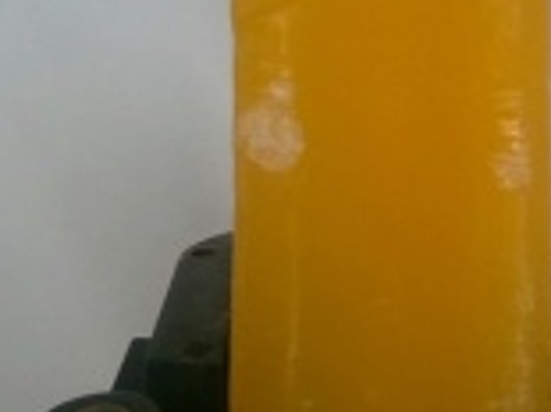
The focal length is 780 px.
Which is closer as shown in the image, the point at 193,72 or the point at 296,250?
the point at 296,250

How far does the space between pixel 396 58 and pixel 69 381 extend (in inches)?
5.88

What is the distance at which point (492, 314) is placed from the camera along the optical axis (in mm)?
70

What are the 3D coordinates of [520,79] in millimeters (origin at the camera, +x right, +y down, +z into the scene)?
(23, -12, 71)

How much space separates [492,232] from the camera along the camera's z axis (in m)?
0.07

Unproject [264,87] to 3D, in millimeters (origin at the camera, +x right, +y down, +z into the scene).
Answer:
(-1, -11, 73)

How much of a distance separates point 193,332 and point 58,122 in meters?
0.14

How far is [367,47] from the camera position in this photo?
72 mm

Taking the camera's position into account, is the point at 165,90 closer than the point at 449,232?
No

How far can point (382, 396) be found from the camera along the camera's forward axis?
6.9 centimetres

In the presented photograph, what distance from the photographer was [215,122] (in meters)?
0.21

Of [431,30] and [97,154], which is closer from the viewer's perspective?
[431,30]

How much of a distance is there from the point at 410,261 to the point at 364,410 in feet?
0.05

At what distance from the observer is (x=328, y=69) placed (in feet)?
0.24

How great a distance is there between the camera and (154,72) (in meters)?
0.21

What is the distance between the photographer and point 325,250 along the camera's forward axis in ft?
0.23

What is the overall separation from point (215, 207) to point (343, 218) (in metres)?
0.14
